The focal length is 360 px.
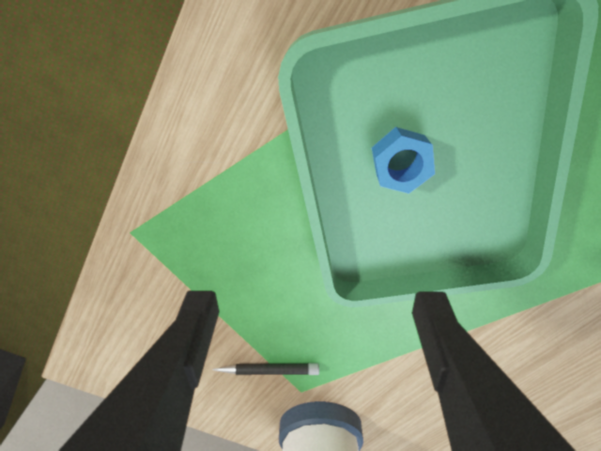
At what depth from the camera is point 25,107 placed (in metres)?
1.159

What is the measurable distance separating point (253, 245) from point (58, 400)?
409 millimetres

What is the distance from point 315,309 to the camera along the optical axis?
0.303m

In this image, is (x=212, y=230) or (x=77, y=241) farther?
(x=77, y=241)

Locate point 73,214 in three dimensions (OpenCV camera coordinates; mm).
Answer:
(-856, -41, 1372)

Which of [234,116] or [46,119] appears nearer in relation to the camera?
[234,116]

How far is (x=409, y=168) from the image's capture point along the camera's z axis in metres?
0.227

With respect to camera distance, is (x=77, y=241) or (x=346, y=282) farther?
(x=77, y=241)

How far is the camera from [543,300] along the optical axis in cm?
29.1

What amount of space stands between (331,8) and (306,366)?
282mm

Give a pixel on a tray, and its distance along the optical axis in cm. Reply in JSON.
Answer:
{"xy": [476, 125], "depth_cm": 21.4}

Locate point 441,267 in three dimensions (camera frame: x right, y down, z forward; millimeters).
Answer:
(106, 31, 272)

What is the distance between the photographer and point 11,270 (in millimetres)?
1530

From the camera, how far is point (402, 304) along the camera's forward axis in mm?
298

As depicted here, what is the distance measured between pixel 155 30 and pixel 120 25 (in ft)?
0.319

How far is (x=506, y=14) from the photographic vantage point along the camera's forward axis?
18.4 centimetres

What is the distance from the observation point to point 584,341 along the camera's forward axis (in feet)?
1.037

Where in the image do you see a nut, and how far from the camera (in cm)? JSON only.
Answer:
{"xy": [410, 173], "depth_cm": 22.2}

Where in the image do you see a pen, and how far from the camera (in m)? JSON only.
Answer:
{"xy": [271, 368], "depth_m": 0.334}

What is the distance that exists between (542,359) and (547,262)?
143 mm
